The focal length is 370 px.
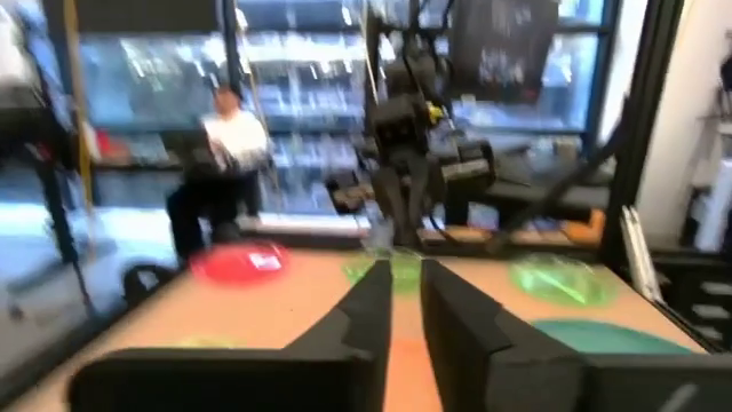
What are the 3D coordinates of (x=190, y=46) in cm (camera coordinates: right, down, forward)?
(-155.0, -141.7, 318.2)

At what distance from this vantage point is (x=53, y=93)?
194.2 cm

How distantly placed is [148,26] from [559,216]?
3588mm

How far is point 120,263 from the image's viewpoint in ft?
8.402

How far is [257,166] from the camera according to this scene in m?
2.232

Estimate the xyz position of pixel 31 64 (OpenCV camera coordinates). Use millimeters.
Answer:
(-1860, -800, 2021)

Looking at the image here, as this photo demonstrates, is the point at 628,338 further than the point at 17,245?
No

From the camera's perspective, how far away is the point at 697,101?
272.9cm

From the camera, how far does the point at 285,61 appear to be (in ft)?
10.523

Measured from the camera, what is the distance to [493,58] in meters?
1.042

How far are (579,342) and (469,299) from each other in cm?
41.5

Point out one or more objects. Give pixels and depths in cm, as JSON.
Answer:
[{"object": "person", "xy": [223, 149], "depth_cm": 208.3}]

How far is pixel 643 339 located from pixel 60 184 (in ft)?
10.389

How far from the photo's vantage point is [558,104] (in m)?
3.201

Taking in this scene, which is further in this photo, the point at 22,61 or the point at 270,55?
the point at 270,55

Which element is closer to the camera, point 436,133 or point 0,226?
point 436,133

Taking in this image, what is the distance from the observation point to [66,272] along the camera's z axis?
8.034ft

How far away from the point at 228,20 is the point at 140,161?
5.734 ft
